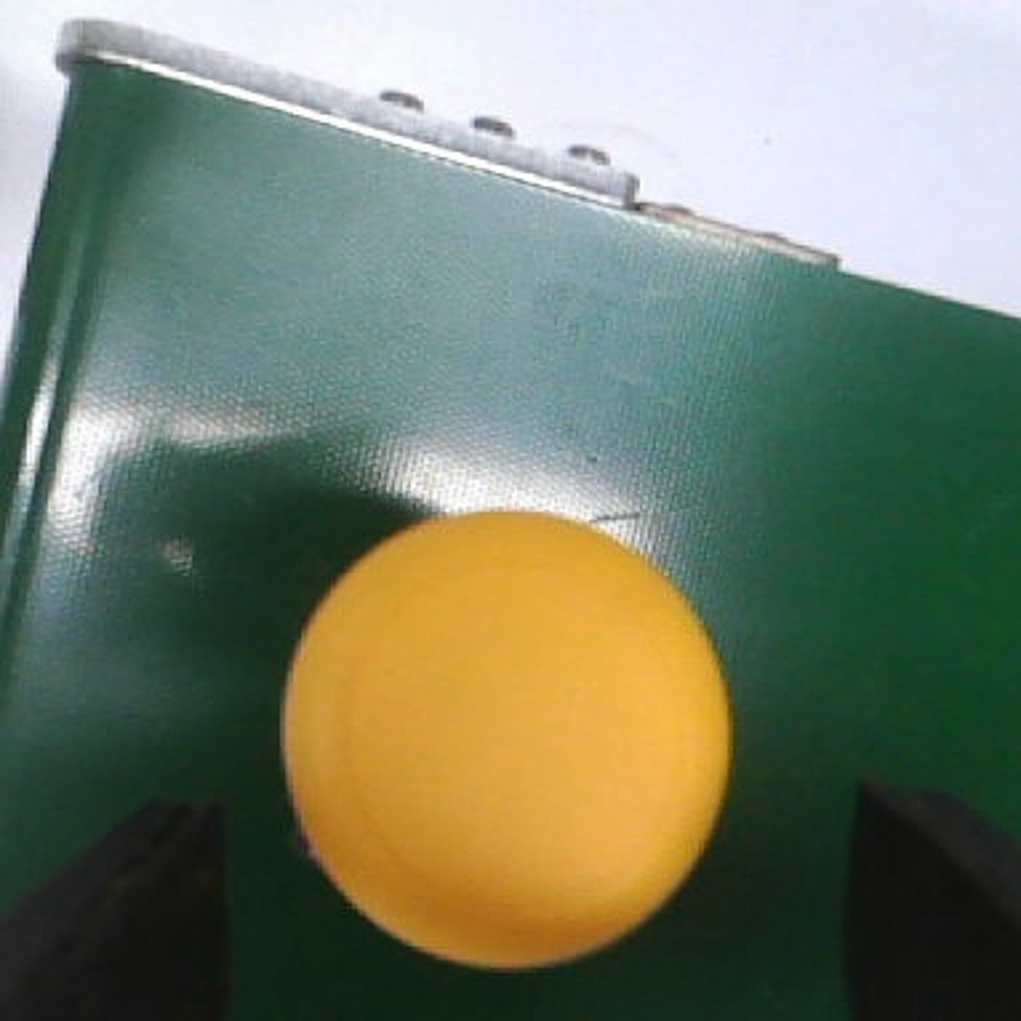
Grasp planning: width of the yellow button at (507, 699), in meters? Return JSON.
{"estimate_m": 0.045}
